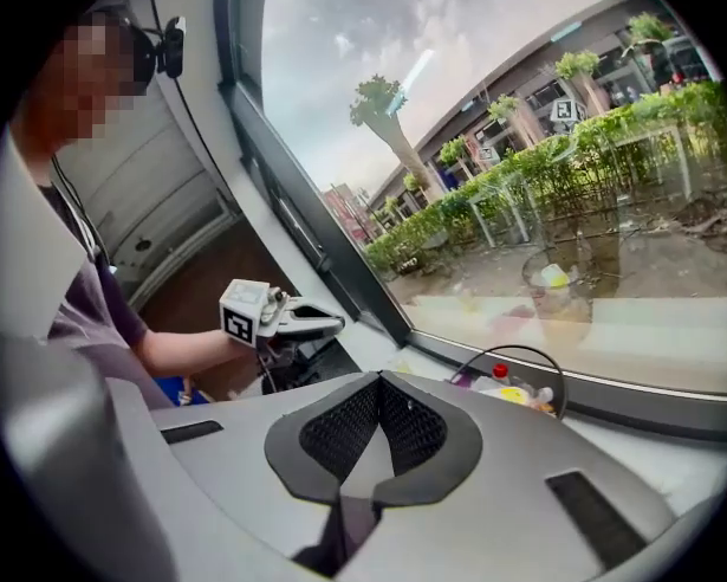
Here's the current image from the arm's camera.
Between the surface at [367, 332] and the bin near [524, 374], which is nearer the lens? The bin near [524, 374].
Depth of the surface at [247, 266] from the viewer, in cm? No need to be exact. 213 cm.
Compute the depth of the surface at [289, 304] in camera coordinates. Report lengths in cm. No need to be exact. 31 cm.
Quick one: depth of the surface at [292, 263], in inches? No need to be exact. 58 in.
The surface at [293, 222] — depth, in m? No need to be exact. 1.37 m.
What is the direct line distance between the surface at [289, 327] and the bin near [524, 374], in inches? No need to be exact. 23 in.
